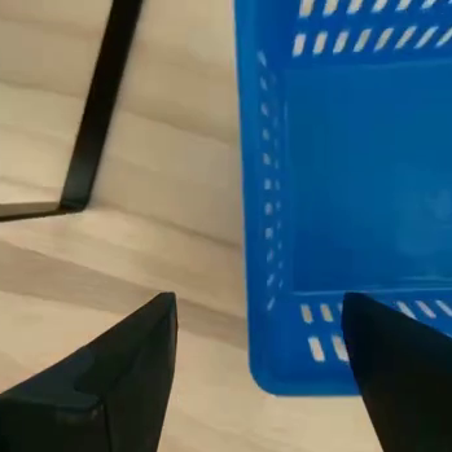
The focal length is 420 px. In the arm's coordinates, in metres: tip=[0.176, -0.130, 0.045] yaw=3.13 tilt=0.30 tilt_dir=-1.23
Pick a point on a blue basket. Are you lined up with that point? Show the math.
Blue basket: pixel (448, 194)
Where the gripper would land: (269, 275)
Gap right in the image ≈ 0.071 m
Gap up in the image ≈ 0.030 m
Image right, in the arm's axes = (cos(yaw), sin(yaw)) = (cos(3.13), sin(3.13)) = (-1.000, 0.012)
Image up, in the arm's axes = (-sin(yaw), cos(yaw)) = (-0.012, -1.000)
Move = gap right × image right + gap up × image up = 0.071 × (-1.000, 0.012) + 0.030 × (-0.012, -1.000) = (-0.071, -0.029) m
Target = tip + move = (0.176, -0.130) + (-0.071, -0.029) = (0.105, -0.159) m
Length of the move = √((-0.071)² + (-0.029)²) = 0.077 m
Lined up (within 0.02 m)? 0.077 ≥ 0.02, so no
